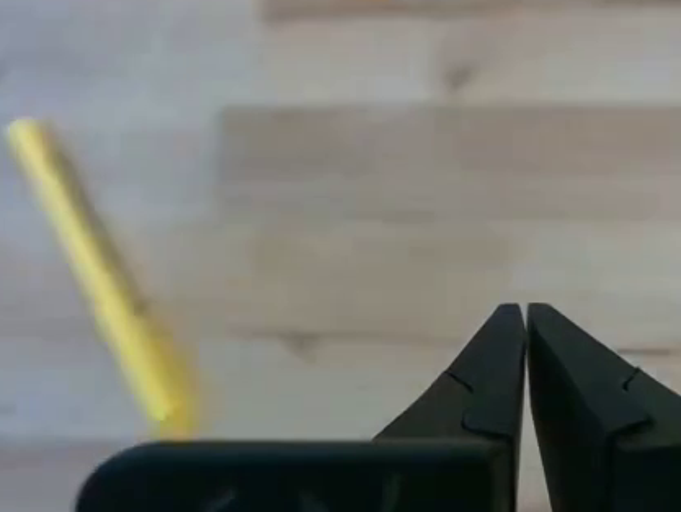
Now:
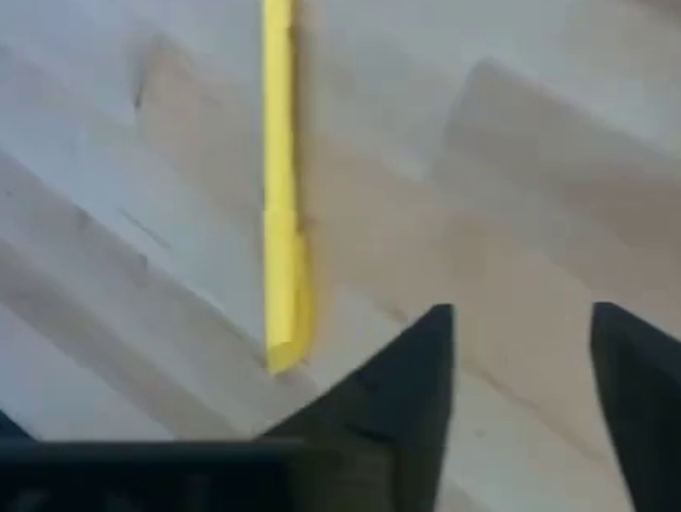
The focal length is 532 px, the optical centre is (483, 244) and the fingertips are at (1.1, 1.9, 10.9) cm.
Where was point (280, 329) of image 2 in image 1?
[158, 406]
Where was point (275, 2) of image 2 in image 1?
[28, 140]
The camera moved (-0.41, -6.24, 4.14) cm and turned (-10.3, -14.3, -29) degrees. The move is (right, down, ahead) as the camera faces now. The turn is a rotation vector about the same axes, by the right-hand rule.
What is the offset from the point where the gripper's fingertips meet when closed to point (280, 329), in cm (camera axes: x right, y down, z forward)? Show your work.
In image 1: (158, 406)
Lens distortion: small
With the camera's turn undone = (158, 406) rotated by (10.3, 14.3, 29) degrees = (308, 174)
Shift in y = 174 - 329 = -155 px
Pixels from centre = 174 - 244 = -70 px
Depth = (focal length × move down - pixels from centre × move ahead) / shift = (532 × (-6.24) - (-70) × 4.14) / (-155) = (-3319.68 - (-289.8)) / (-155) = -3029.88 / (-155) = 19.5 cm
Right of the camera = (x - centre x) × depth / focal length = (280 - 483) × 19.5 / 532 = -7.4 cm
Down from the camera = (y - centre y) × depth / focal length = (329 - 244) × 19.5 / 532 = 3.1 cm
Offset = (right, down, depth) - fingertips = (-7.4, 3.1, 19.5) - (1.1, 1.9, 10.9) = (-8.5, 1.2, 8.6) cm
Between the fingers? no
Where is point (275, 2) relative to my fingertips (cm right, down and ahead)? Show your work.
In image 1: (28, 140)
Lens distortion: small
With the camera's turn undone = (28, 140) rotated by (10.3, 14.3, 29) degrees = (307, -105)
Shift in y = -105 - 2 = -107 px
Pixels from centre = -105 - 244 = -349 px
Depth = (focal length × move down - pixels from centre × move ahead) / shift = (532 × (-6.24) - (-349) × 4.14) / (-107) = (-3319.68 - (-1444.86)) / (-107) = -1874.82 / (-107) = 17.5 cm
Right of the camera ≈ -7.0 cm
Down from the camera ≈ -8.1 cm
Offset = (right, down, depth) - fingertips = (-7.0, -8.1, 17.5) - (1.1, 1.9, 10.9) = (-8.1, -10.0, 6.6) cm
Between the fingers? no
